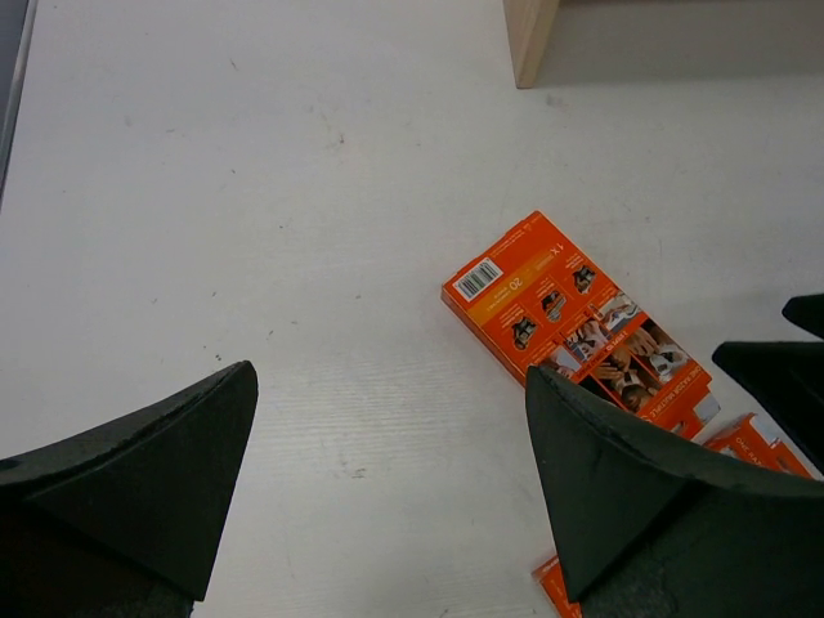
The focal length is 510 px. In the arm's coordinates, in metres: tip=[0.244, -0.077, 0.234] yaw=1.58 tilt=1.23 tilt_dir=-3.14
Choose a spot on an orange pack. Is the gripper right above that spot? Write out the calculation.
Orange pack: pixel (533, 296)
Spot straight below the gripper: (402, 446)
Error right in the picture ≈ 0.093 m
Error up in the picture ≈ 0.102 m
Picture right, in the arm's axes = (cos(yaw), sin(yaw)) = (cos(1.58), sin(1.58)) = (-0.009, 1.000)
Picture up, in the arm's axes = (-sin(yaw), cos(yaw)) = (-1.000, -0.009)
Move = error right × picture right + error up × picture up = 0.093 × (-0.009, 1.000) + 0.102 × (-1.000, -0.009) = (-0.103, 0.092) m
New position = tip + move = (0.244, -0.077) + (-0.103, 0.092) = (0.141, 0.015) m
Length of the move = √((-0.103)² + 0.092²) = 0.138 m
Lined up (within 0.02 m)? 0.138 ≥ 0.02, so no
